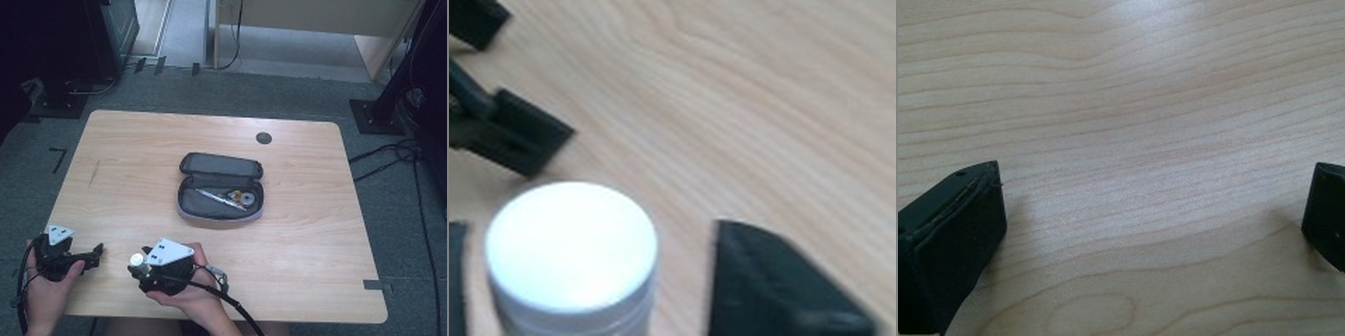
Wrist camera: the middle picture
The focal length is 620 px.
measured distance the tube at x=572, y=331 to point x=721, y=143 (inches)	7
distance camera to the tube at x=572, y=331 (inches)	3
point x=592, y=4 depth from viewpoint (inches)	13
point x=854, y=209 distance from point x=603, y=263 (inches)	7
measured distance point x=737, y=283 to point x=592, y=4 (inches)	11
